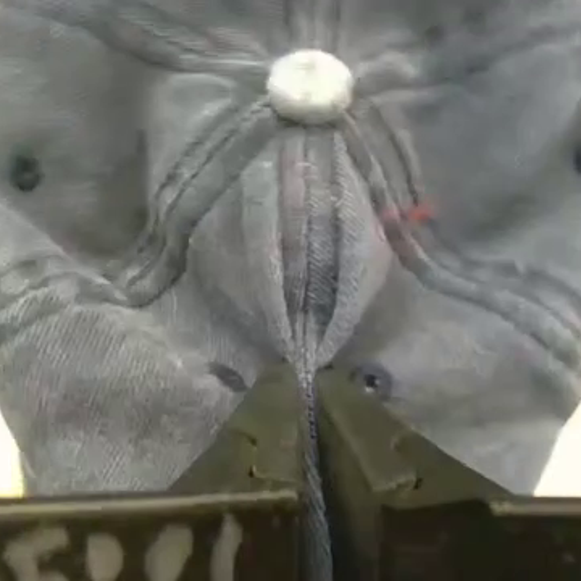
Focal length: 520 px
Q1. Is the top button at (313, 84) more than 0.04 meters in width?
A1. nope

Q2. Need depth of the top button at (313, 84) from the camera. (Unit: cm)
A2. ~12.3 centimeters

